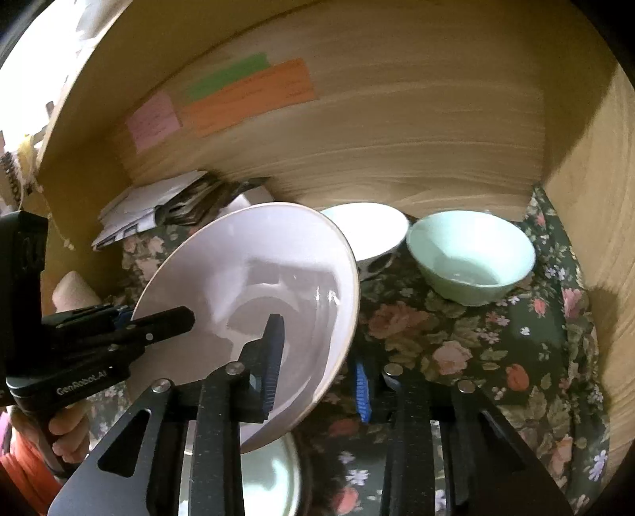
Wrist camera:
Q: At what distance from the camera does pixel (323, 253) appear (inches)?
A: 5.3 in
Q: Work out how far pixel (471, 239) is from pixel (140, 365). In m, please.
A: 0.351 m
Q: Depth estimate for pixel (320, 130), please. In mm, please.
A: 297 mm
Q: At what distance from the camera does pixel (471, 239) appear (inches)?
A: 10.2 in
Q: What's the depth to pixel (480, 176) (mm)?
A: 264 mm
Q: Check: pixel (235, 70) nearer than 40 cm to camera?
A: yes
